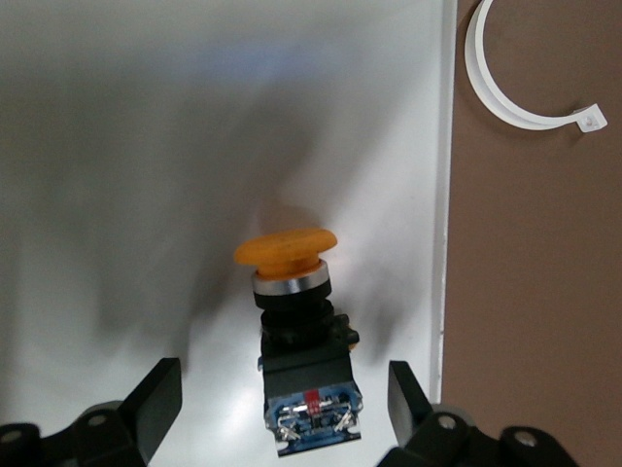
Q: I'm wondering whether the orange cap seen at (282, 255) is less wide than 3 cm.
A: Yes
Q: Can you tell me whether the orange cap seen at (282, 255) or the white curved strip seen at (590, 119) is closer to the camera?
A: The orange cap
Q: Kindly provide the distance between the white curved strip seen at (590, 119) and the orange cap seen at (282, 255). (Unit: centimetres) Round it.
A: Around 40 cm
